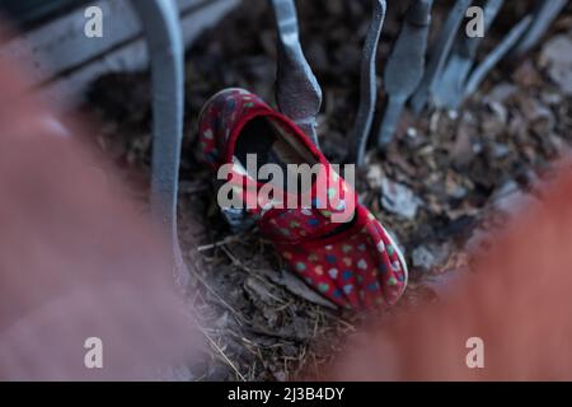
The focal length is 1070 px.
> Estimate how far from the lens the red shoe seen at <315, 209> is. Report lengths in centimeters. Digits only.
58.5
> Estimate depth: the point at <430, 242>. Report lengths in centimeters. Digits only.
67.7
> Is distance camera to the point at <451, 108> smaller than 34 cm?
nope
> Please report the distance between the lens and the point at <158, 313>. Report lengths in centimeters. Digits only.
52.7
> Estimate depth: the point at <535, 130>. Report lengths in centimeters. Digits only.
75.9
